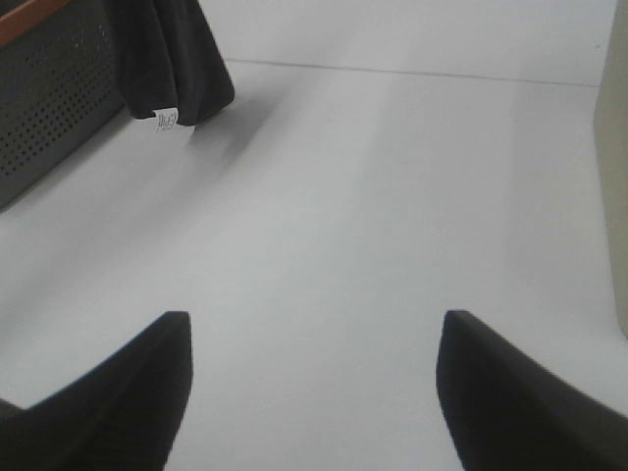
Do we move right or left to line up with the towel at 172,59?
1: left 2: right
1
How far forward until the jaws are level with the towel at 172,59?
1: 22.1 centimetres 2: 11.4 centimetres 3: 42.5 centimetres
3
